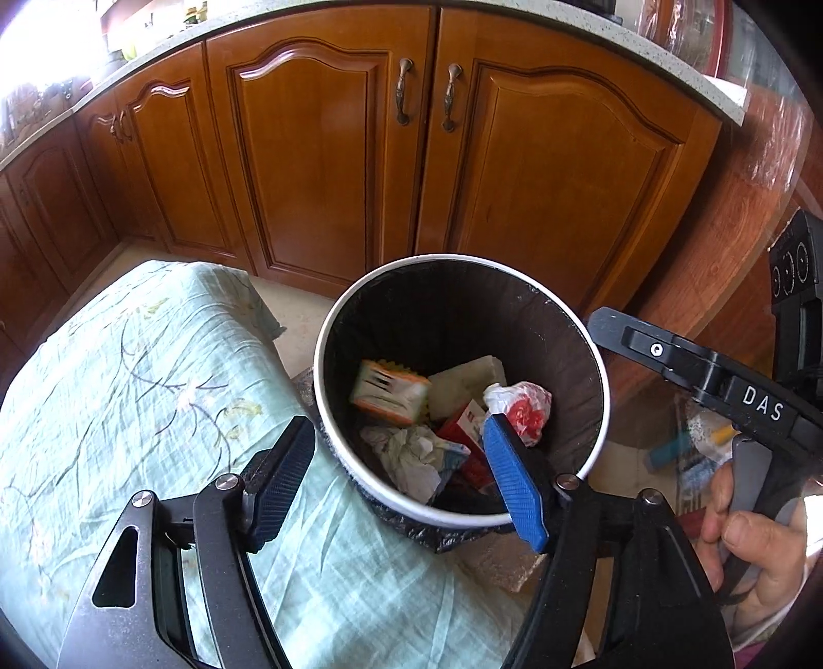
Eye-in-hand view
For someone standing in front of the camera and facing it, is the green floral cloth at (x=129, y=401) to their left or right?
Right.

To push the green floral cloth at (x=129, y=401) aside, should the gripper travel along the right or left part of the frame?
Left.

